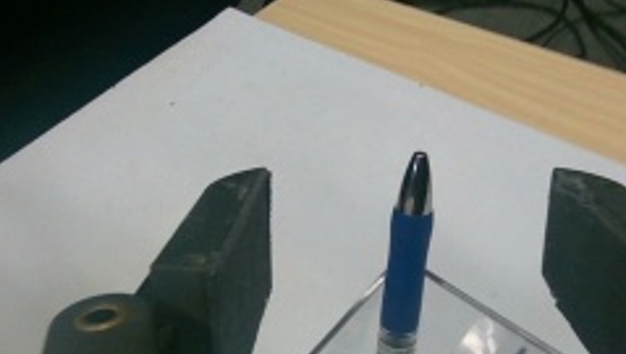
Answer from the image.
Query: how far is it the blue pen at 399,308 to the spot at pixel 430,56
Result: approx 32.4 cm
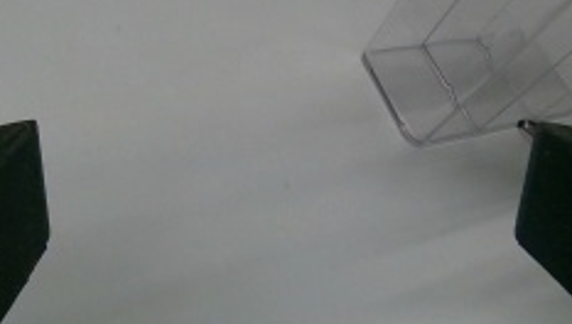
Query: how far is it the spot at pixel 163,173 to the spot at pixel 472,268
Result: approx 13.8 cm
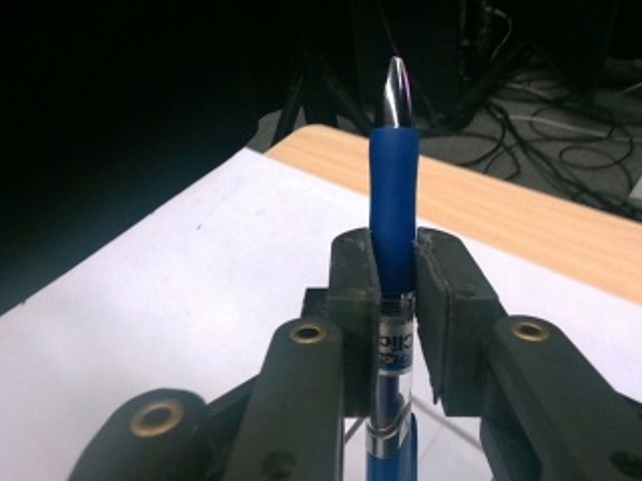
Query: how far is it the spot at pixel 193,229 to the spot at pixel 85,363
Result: approx 13.6 cm
